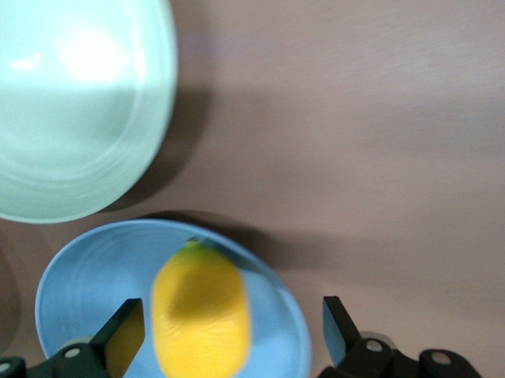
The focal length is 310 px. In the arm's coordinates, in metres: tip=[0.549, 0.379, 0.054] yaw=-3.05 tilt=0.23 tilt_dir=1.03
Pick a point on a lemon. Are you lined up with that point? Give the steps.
Lemon: pixel (200, 311)
Spot straight below the gripper: (241, 277)
Gap right in the image ≈ -0.018 m
Gap up in the image ≈ -0.006 m
Image right, in the arm's axes = (cos(yaw), sin(yaw)) = (cos(-3.05), sin(-3.05)) = (-0.996, -0.091)
Image up, in the arm's axes = (-sin(yaw), cos(yaw)) = (0.091, -0.996)
Move = gap right × image right + gap up × image up = -0.018 × (-0.996, -0.091) + (-0.006) × (0.091, -0.996) = (0.017, 0.008) m
Goal = tip + move = (0.549, 0.379) + (0.017, 0.008) = (0.566, 0.387) m
Length of the move = √(0.017² + 0.008²) = 0.019 m
Lined up (within 0.02 m)? 0.019 < 0.02, so yes
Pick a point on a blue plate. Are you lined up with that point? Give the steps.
Blue plate: pixel (111, 265)
Spot straight below the gripper: (241, 277)
Gap right in the image ≈ -0.099 m
Gap up in the image ≈ -0.011 m, after correcting for the viewing angle (in raw pixels, the point is above the landing spot)
Image right, in the arm's axes = (cos(yaw), sin(yaw)) = (cos(-3.05), sin(-3.05)) = (-0.996, -0.091)
Image up, in the arm's axes = (-sin(yaw), cos(yaw)) = (0.091, -0.996)
Move = gap right × image right + gap up × image up = -0.099 × (-0.996, -0.091) + (-0.011) × (0.091, -0.996) = (0.098, 0.020) m
Goal = tip + move = (0.549, 0.379) + (0.098, 0.020) = (0.647, 0.399) m
Length of the move = √(0.098² + 0.020²) = 0.100 m
Lined up (within 0.02 m)? 0.100 ≥ 0.02, so no
